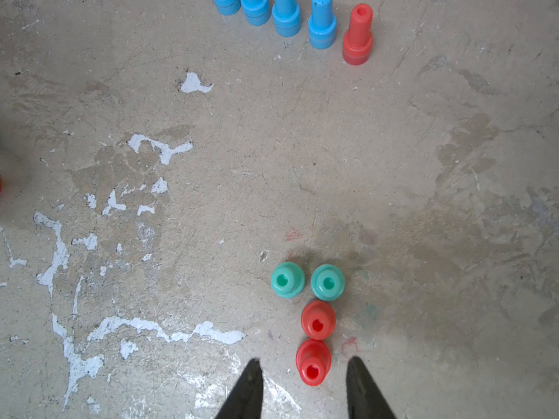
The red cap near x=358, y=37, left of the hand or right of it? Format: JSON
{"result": "right"}

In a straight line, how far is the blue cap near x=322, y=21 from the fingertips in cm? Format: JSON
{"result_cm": 25.1}

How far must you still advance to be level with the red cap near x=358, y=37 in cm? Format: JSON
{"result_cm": 19.7}

